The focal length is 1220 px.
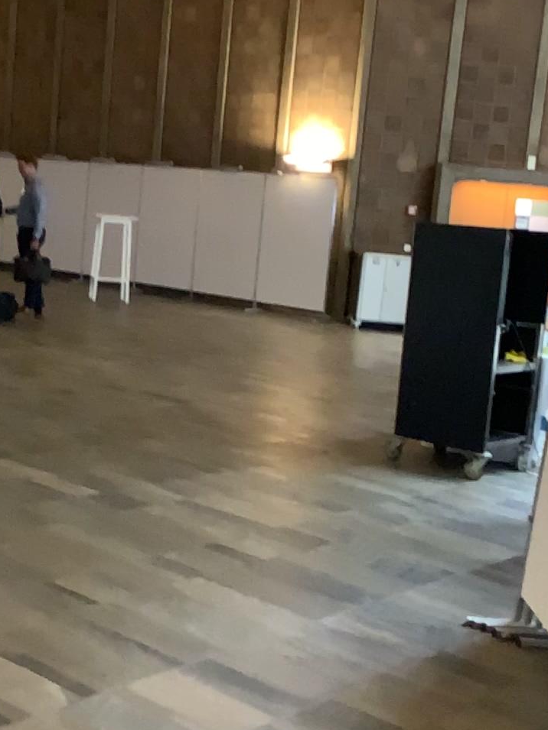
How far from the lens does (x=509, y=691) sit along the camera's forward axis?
411 centimetres

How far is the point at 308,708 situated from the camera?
3792mm

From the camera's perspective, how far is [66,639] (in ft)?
13.6

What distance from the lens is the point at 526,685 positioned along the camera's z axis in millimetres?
4183
